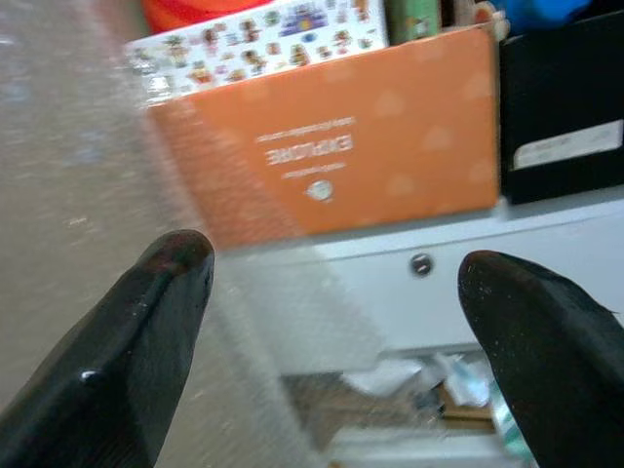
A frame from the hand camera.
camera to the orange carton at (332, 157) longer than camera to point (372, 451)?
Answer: nope
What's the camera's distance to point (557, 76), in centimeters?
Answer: 26.7 centimeters
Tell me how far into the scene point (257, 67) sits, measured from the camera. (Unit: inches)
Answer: 12.5 inches
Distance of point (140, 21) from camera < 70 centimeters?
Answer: yep
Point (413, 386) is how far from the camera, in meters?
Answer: 0.431 meters
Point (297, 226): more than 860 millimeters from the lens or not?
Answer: nope
